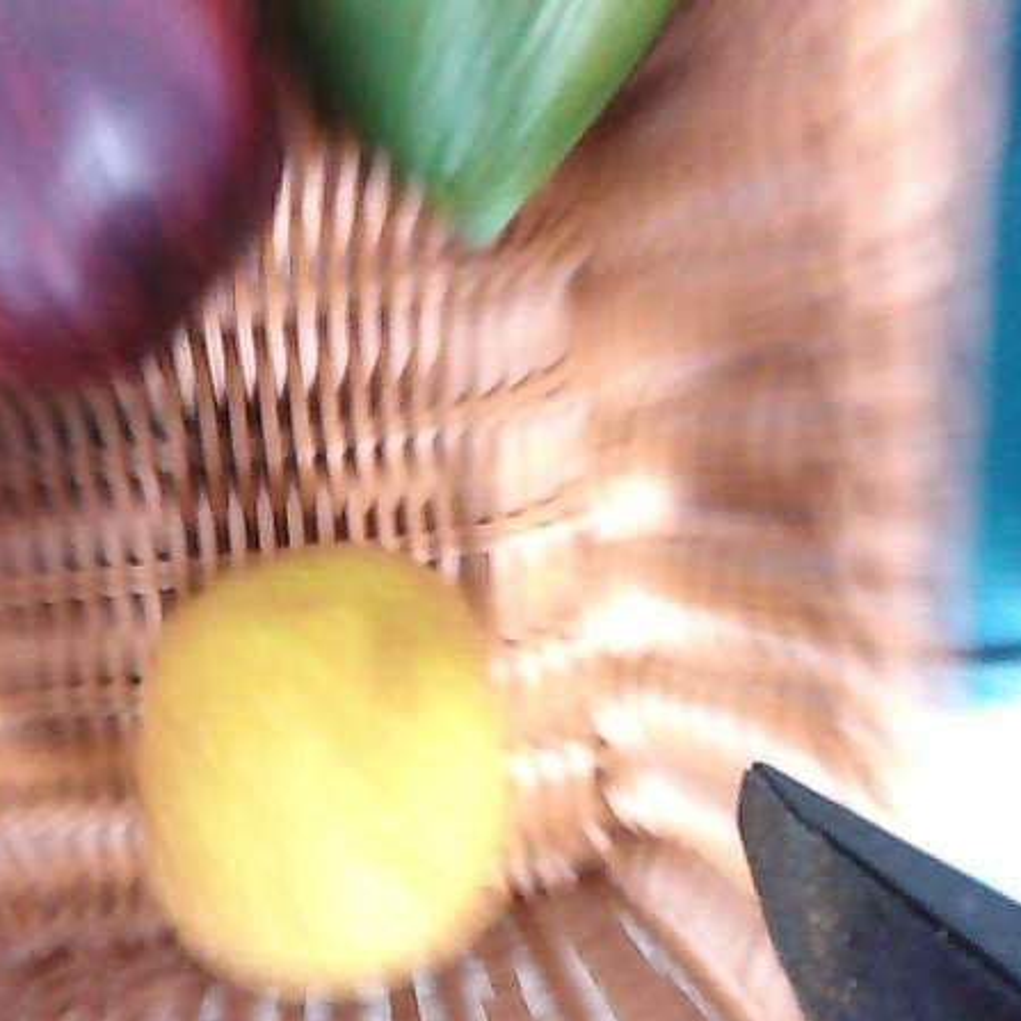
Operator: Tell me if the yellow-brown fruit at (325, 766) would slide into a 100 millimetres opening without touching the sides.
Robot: yes
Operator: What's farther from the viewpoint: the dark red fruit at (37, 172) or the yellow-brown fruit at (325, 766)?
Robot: the yellow-brown fruit
